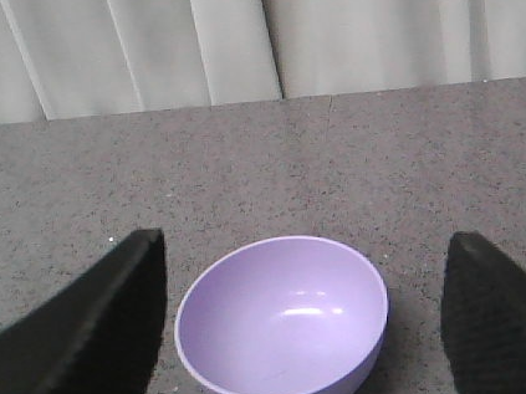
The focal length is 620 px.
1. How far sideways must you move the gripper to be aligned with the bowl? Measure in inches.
0.6 left
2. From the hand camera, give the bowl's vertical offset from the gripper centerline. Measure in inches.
8.3 down
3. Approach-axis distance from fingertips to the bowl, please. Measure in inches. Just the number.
9.8
